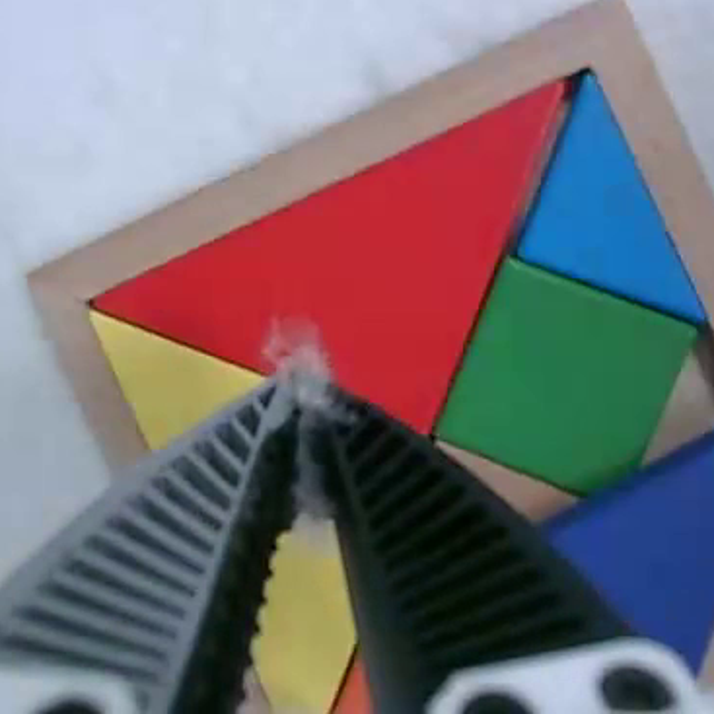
In which horizontal direction must the green square seen at (569, 372) be translated to be centred in the frame? Left
Which way along the image's horizontal axis does the red triangle seen at (382, 257) need to go to meet the yellow triangle seen at (174, 384)? Reply with left or right. Left
Taking the red triangle seen at (382, 257) as the fixed target, in which direction, right or left, must the blue triangle seen at (654, 539) travel within the frame? Left
